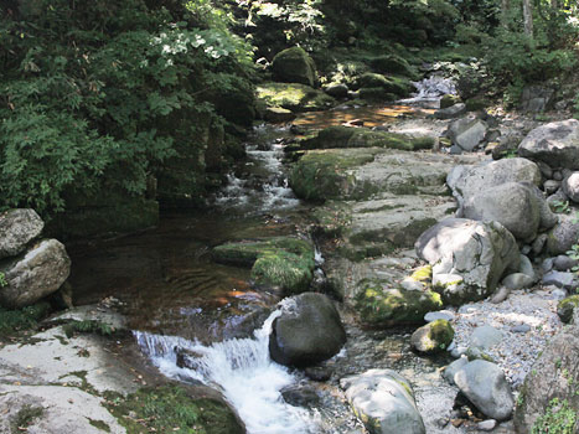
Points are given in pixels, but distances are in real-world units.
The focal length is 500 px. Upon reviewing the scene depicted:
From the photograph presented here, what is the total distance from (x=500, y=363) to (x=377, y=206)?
4.21 meters

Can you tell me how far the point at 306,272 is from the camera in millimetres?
7809

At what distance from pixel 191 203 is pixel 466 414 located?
693cm

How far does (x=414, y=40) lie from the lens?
31.9 m

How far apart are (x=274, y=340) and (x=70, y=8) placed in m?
6.45

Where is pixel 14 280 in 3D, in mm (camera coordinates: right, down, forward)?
(-3381, 786, 5982)

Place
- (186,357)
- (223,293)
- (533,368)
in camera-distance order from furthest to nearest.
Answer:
(223,293), (186,357), (533,368)

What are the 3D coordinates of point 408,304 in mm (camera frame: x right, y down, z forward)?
(1669, 1234, 7244)

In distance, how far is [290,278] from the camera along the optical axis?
7.59 meters

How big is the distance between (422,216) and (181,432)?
19.6 feet

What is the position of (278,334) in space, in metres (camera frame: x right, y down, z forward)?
(-0.15, 1.51, 6.49)

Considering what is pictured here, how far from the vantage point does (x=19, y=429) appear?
394 centimetres

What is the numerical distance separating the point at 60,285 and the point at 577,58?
1385cm

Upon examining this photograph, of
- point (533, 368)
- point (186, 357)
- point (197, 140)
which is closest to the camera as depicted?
point (533, 368)

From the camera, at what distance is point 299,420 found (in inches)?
220

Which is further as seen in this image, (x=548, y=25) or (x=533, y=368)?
(x=548, y=25)

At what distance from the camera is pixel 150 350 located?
19.9ft

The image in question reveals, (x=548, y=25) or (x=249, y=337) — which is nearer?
(x=249, y=337)

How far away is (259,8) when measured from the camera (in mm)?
24957

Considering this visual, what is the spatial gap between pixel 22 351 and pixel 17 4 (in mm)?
5529

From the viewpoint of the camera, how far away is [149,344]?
20.1 feet

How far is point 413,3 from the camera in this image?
1132 inches

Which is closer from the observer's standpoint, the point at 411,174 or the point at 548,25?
the point at 411,174
